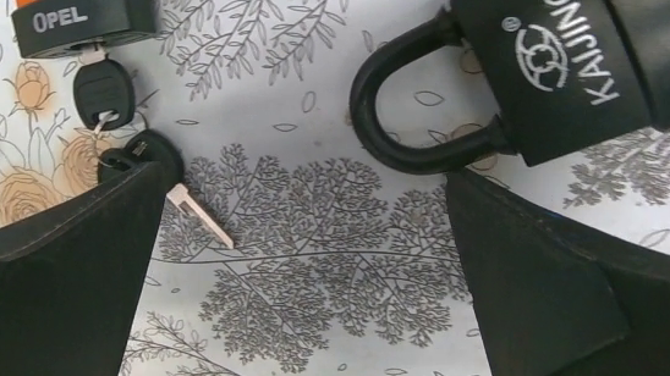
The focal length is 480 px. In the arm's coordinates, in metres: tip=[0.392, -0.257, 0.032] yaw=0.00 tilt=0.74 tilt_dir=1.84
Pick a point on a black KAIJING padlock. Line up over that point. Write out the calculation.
Black KAIJING padlock: at (585, 28)
Where the gripper would land: (314, 165)
Error right in the picture: about 0.071 m
Error up in the picture: about 0.045 m
Picture right, in the arm's axes = (cos(yaw), sin(yaw)) = (cos(0.00), sin(0.00)) = (1.000, 0.000)
Picture up, in the arm's axes = (-sin(yaw), cos(yaw)) = (0.000, 1.000)
Move = error right * picture right + error up * picture up = 0.071 * (1.000, 0.000) + 0.045 * (0.000, 1.000) = (0.071, 0.045) m
Target = tip + move = (0.392, -0.257) + (0.071, 0.045) = (0.463, -0.212) m
Distance to move = sqrt(0.071^2 + 0.045^2) = 0.084 m
Lined up before moving (within 0.02 m)? 0.084 >= 0.02, so no
